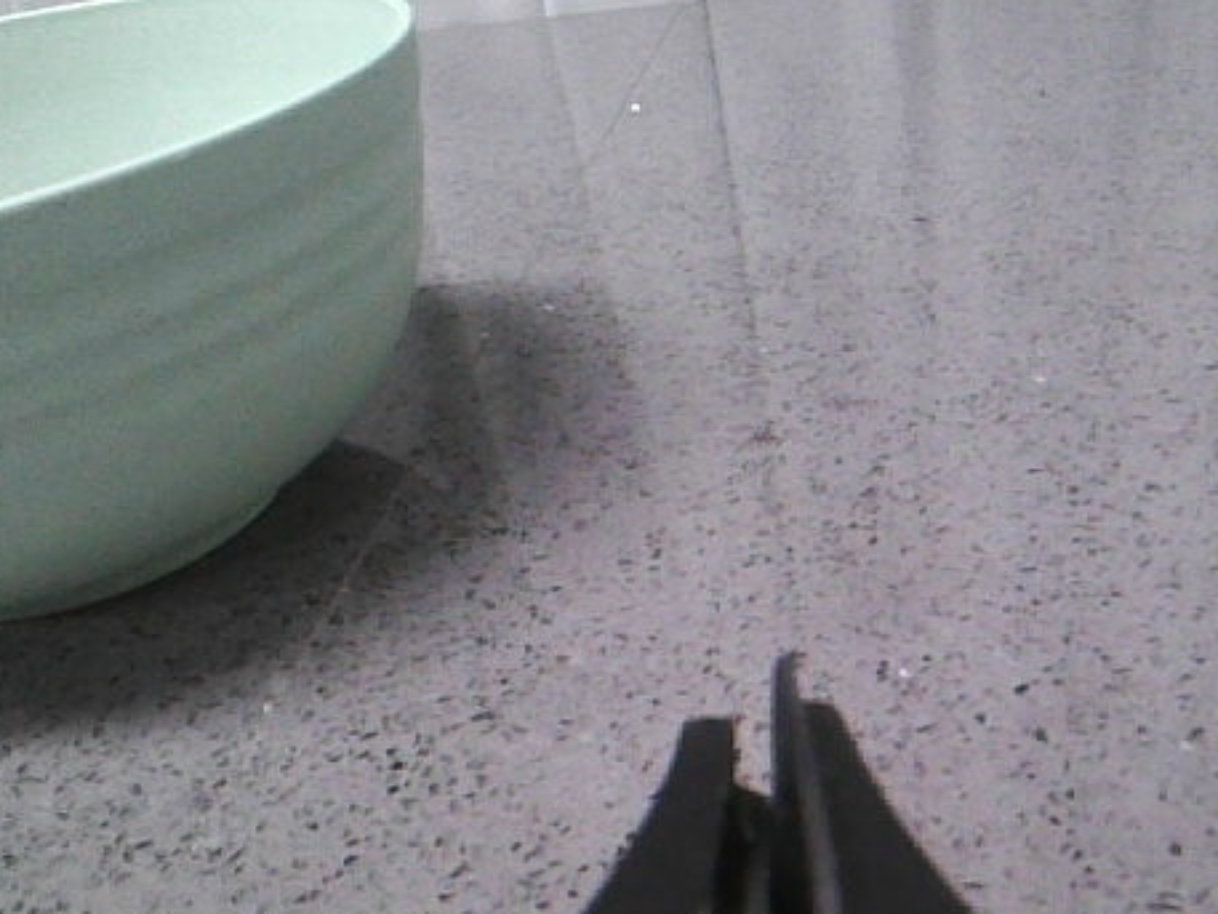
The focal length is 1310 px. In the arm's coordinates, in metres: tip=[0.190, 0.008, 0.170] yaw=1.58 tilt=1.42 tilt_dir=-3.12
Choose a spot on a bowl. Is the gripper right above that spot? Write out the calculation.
Bowl: pixel (158, 190)
Spot straight below the gripper: below the picture
Gap right in the picture ≈ -0.089 m
Gap up in the picture ≈ 0.113 m
Picture right, in the arm's axes = (cos(yaw), sin(yaw)) = (cos(1.58), sin(1.58)) = (-0.009, 1.000)
Picture up, in the arm's axes = (-sin(yaw), cos(yaw)) = (-1.000, -0.009)
Move = gap right * picture right + gap up * picture up = -0.089 * (-0.009, 1.000) + 0.113 * (-1.000, -0.009) = (-0.112, -0.090) m
New position = tip + move = (0.190, 0.008) + (-0.112, -0.090) = (0.078, -0.082) m
Distance to move = sqrt((-0.112)^2 + (-0.090)^2) = 0.144 m
Lined up (within 0.02 m)? 0.144 >= 0.02, so no
